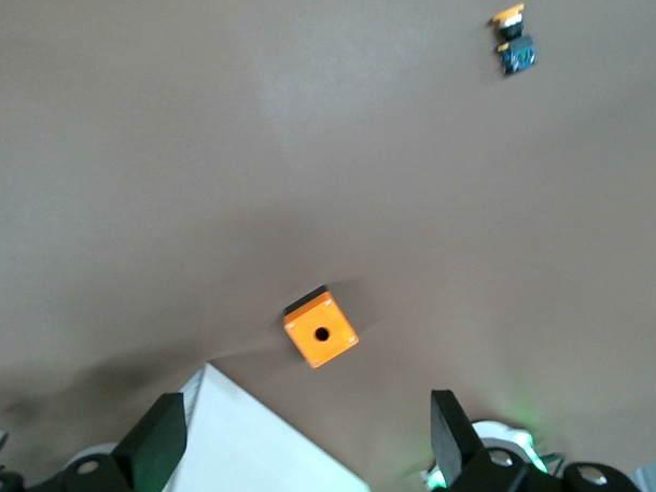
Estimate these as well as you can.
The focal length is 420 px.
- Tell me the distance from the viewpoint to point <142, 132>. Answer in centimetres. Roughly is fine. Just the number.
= 54
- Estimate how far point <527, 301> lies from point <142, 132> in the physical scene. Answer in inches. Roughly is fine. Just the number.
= 24
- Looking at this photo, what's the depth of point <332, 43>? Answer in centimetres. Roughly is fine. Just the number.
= 54
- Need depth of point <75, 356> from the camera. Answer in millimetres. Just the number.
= 601
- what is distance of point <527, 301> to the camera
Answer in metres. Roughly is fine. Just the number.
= 0.66
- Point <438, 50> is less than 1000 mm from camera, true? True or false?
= true
